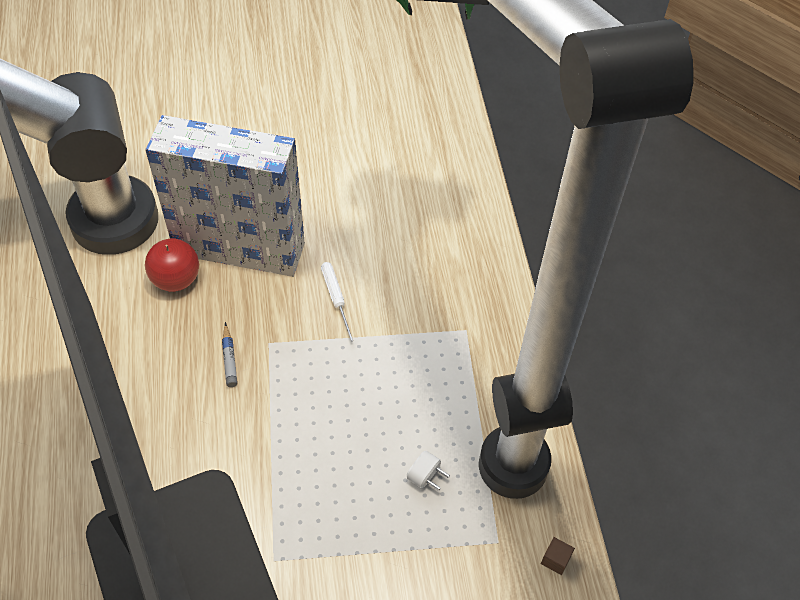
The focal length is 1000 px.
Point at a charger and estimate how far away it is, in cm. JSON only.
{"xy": [425, 470], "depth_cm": 114.1}
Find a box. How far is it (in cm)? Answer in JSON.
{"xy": [229, 193], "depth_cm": 119.3}
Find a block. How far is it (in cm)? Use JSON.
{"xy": [557, 556], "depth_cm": 108.5}
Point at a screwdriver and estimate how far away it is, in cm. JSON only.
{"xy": [334, 291], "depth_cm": 128.4}
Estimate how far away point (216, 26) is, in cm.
157.7
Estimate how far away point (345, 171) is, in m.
1.416
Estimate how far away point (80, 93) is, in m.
1.176
